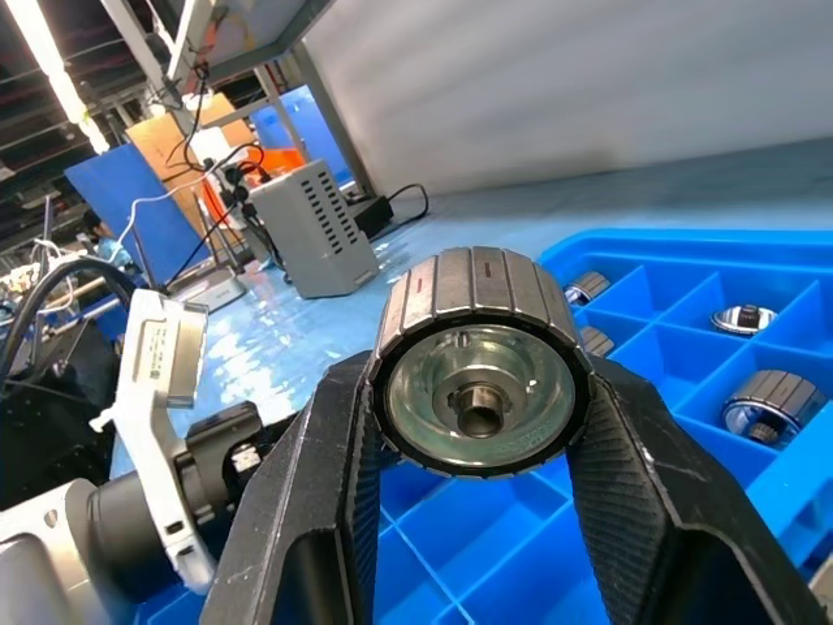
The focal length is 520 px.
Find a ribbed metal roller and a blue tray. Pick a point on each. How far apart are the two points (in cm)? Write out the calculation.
Ribbed metal roller: at (478, 376), depth ≈ 8.0 cm
Blue tray: at (482, 552), depth ≈ 22.3 cm
Gap in the image plane ≈ 9.6 cm
Depth gap = 22.3 - 8.0 = 14.3 cm
Straight-line distance = sqrt(gap in the image plane^2 + depth gap^2) = sqrt(9.6^2 + 14.3^2) = 17.2 cm
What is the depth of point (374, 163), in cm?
118.5
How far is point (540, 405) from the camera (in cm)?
8.2
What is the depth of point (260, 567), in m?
0.055
